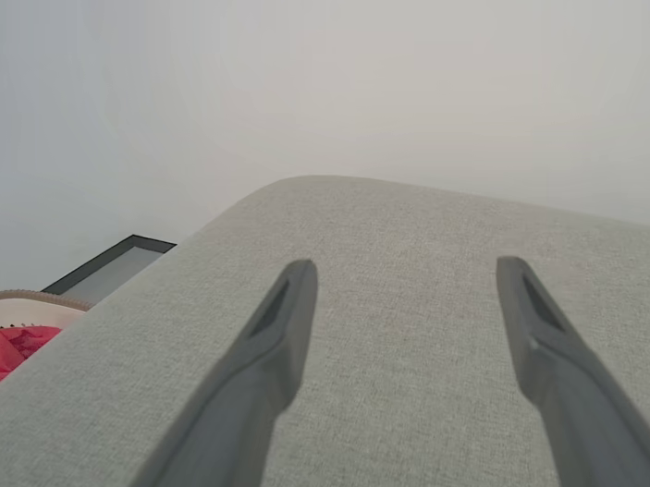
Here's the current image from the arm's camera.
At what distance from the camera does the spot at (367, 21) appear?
About 65.8 centimeters.
